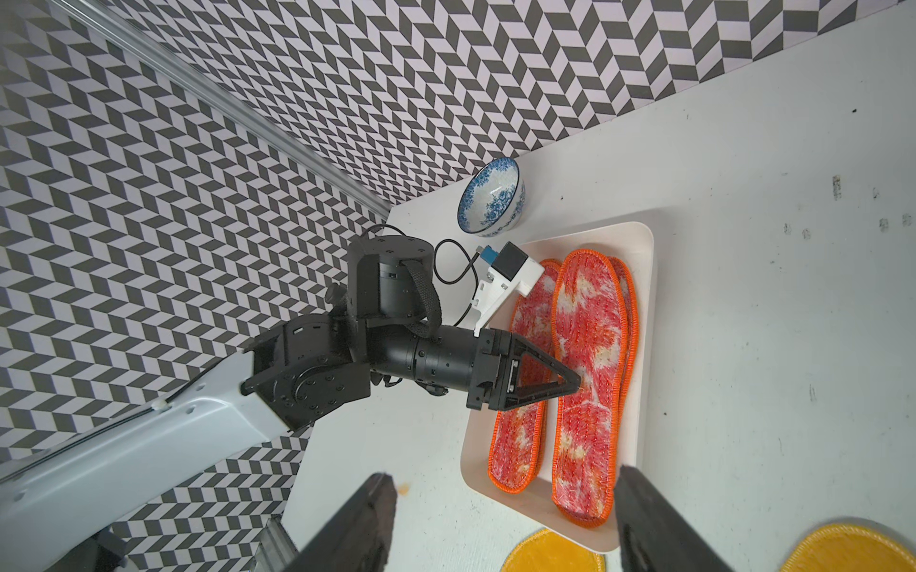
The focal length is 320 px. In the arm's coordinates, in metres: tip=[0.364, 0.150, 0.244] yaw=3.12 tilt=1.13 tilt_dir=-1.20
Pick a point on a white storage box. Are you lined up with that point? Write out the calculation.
White storage box: at (641, 376)
Where the gripper would land if lowered straight down: (667, 492)
Gap right in the picture ~ 0.004 m
Gap up in the picture ~ 0.082 m
Picture right, in the arm's axes = (cos(yaw), sin(yaw)) = (cos(3.12), sin(3.12)) = (-1.000, 0.022)
Picture up, in the arm's axes = (-sin(yaw), cos(yaw)) = (-0.022, -1.000)
Move = gap right * picture right + gap up * picture up = 0.004 * (-1.000, 0.022) + 0.082 * (-0.022, -1.000) = (-0.006, -0.082) m
Goal = tip + move = (0.364, 0.150) + (-0.006, -0.082) = (0.358, 0.068) m
Length of the move = sqrt((-0.006)**2 + (-0.082)**2) = 0.082 m
Lined up (within 0.02 m)? 0.082 >= 0.02, so no
